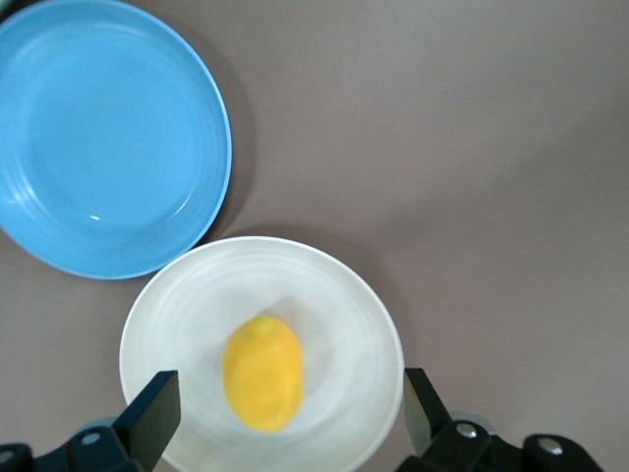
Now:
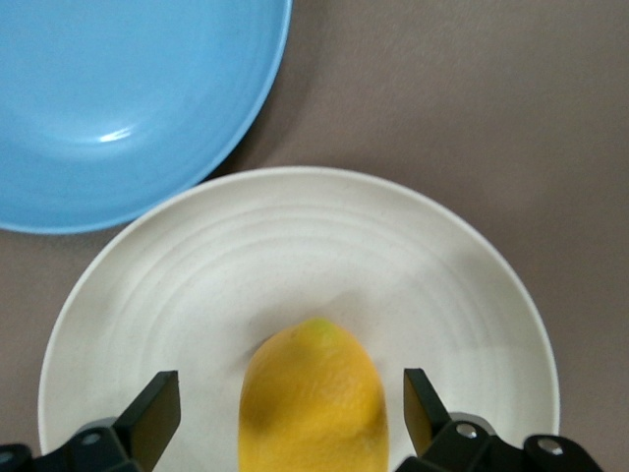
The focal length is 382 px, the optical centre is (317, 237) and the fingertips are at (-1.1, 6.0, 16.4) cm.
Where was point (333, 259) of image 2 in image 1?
[274, 279]
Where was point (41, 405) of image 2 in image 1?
[121, 369]
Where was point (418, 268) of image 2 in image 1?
[323, 282]
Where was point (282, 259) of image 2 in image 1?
[245, 281]
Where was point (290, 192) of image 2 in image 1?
[244, 246]
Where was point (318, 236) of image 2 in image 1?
[264, 267]
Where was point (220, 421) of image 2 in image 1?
[218, 374]
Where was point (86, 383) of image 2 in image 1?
[143, 357]
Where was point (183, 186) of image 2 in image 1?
[184, 248]
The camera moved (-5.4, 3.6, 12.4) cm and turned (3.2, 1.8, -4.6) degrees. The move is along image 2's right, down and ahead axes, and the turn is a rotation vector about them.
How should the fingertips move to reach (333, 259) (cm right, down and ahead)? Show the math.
In image 1: (274, 279)
Lens distortion: small
Corrected for the turn = (274, 279) rotated by (-3.2, -1.8, 4.6) degrees = (257, 297)
Shift in x = 257 - 333 = -76 px
Pixels from centre = 257 - 317 = -60 px
Depth = (focal length * move right - pixels from centre * move ahead) / shift = (382 * (-5.4) - (-60) * 12.4) / (-76) = (-2062.8 - (-744)) / (-76) = -1318.8 / (-76) = 17.4 cm
Right of the camera = (x - centre x) * depth / focal length = (333 - 317) * 17.4 / 382 = 0.7 cm
Down from the camera = (y - centre y) * depth / focal length = (259 - 237) * 17.4 / 382 = 1.0 cm
From the fingertips = (right, down, depth) - fingertips = (0.7, 1.0, 17.4) - (-1.1, 6.0, 16.4) = (1.8, -5.0, 1.0) cm
Between the fingers? no
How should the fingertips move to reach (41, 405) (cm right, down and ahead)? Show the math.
In image 1: (121, 369)
Lens distortion: small
Corrected for the turn = (121, 369) rotated by (-3.2, -1.8, 4.6) degrees = (90, 378)
Shift in x = 90 - 41 = 49 px
Pixels from centre = 90 - 317 = -227 px
Depth = (focal length * move right - pixels from centre * move ahead) / shift = (382 * (-5.4) - (-227) * 12.4) / 49 = (-2062.8 - (-2814.8)) / 49 = 752 / 49 = 15.3 cm
Right of the camera ≈ -11.2 cm
Down from the camera ≈ 6.8 cm
From the fingertips = (right, down, depth) - fingertips = (-11.2, 6.8, 15.3) - (-1.1, 6.0, 16.4) = (-10.1, 0.8, -1.1) cm
Between the fingers? no
